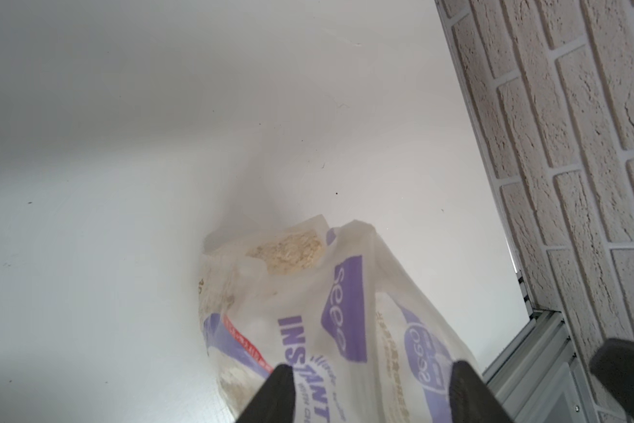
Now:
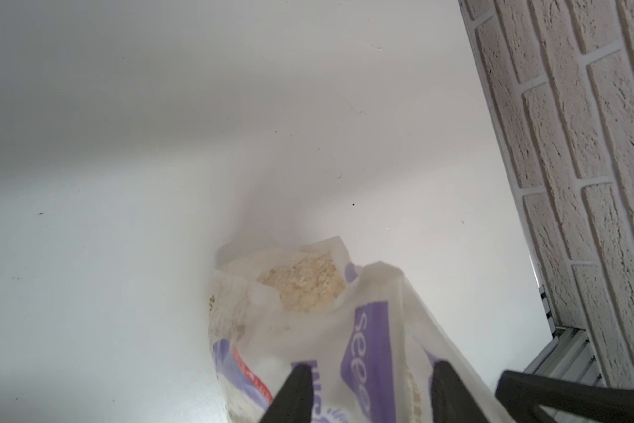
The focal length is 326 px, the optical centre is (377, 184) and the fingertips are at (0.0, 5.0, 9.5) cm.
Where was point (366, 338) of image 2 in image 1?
[343, 288]
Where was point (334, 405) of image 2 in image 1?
[317, 353]
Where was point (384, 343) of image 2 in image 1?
[358, 290]
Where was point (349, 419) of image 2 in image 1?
[330, 364]
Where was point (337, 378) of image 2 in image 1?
[318, 327]
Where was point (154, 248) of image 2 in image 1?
[142, 235]
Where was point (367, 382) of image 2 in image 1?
[343, 326]
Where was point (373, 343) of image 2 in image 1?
[349, 292]
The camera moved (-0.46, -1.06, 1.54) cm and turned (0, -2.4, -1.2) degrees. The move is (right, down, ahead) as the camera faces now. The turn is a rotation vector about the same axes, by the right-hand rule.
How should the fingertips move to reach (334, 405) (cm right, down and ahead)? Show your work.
Same point in image 1: (317, 353)
Lens distortion: small
Corrected for the turn = (317, 353) rotated by (0, 2.4, 1.2) degrees = (328, 351)
Shift in y = 351 − 405 = -54 px
Pixels from centre = 351 − 184 = 167 px
Depth = (focal length × move down − pixels from centre × move ahead) ÷ shift = (326 × (-1.06) − 167 × 1.54) ÷ (-54) = (-345.56 − 257.18) ÷ (-54) = -602.74 ÷ (-54) = 11.2 cm
Right of the camera ≈ -1.5 cm
Down from the camera ≈ 7.1 cm
Offset = (right, down, depth) − fingertips = (-1.5, 7.1, 11.2) − (0.0, 5.0, 9.5) = (-1.5, 2.1, 1.7) cm
Between the fingers? no
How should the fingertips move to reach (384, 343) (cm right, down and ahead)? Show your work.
Same point in image 1: (358, 290)
Lens distortion: small
Corrected for the turn = (358, 290) rotated by (0, 2.4, 1.2) degrees = (369, 290)
Shift in y = 290 − 343 = -53 px
Pixels from centre = 290 − 184 = 106 px
Depth = (focal length × move down − pixels from centre × move ahead) ÷ shift = (326 × (-1.06) − 106 × 1.54) ÷ (-53) = (-345.56 − 163.24) ÷ (-53) = -508.8 ÷ (-53) = 9.6 cm
Right of the camera ≈ 0.2 cm
Down from the camera ≈ 4.4 cm
Offset = (right, down, depth) − fingertips = (0.2, 4.4, 9.6) − (0.0, 5.0, 9.5) = (0.2, -0.6, 0.1) cm
Between the fingers? yes
